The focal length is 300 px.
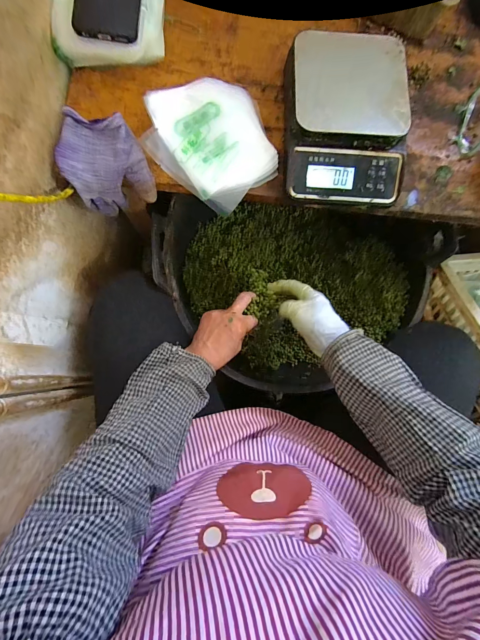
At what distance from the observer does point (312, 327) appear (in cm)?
39.0

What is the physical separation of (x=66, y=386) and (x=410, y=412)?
45.5 centimetres

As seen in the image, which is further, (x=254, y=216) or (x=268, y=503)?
(x=254, y=216)

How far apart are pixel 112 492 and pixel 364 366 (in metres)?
0.291

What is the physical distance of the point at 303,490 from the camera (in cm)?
32.9

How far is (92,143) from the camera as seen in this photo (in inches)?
15.48

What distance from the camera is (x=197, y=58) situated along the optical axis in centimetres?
43.6

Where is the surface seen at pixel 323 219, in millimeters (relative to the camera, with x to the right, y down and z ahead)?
(187, -226, 680)

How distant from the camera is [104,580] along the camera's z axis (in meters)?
0.214

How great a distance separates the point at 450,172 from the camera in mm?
426

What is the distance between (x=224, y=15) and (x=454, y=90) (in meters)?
0.362

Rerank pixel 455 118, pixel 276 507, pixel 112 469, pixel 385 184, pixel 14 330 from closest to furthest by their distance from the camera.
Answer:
pixel 112 469 → pixel 276 507 → pixel 14 330 → pixel 385 184 → pixel 455 118

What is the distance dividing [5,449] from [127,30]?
1.743ft

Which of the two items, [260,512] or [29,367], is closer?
[260,512]

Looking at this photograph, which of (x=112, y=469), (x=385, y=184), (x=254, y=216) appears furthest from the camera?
(x=254, y=216)

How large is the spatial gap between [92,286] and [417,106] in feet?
1.957

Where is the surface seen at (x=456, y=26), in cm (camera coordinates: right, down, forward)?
(33.1, -44.9, 46.5)

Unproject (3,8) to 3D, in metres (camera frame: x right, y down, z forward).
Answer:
(-0.238, -0.314, 0.306)

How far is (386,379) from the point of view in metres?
0.345

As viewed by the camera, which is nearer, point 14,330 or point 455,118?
point 14,330

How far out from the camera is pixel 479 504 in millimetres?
253

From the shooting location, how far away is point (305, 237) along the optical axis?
66.7cm

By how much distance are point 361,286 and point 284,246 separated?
0.183 meters
